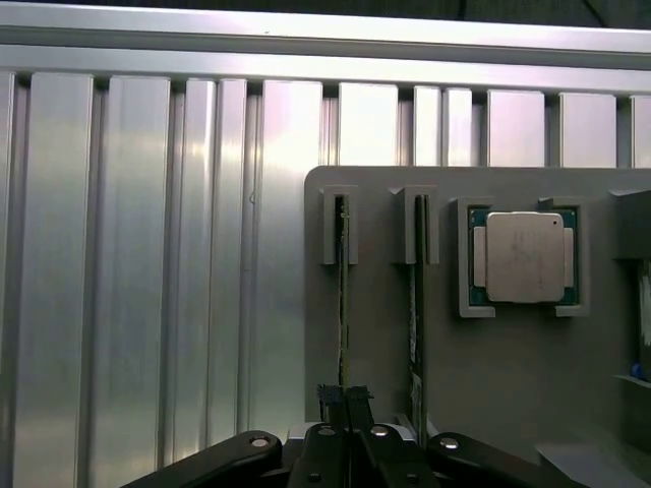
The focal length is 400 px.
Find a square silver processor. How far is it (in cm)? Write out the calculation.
Position in the image: (525, 241)
Edge pixels: (525, 212), (525, 302)
Apparent size = 302 - 212 = 90 px
Physical size ≈ 4.2 cm
Distance = focal length * physical size / apparent size = 400 * 4.2 / 90 = 18.7 cm
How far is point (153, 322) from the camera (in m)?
0.20
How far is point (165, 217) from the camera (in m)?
0.20
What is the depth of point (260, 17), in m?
0.21
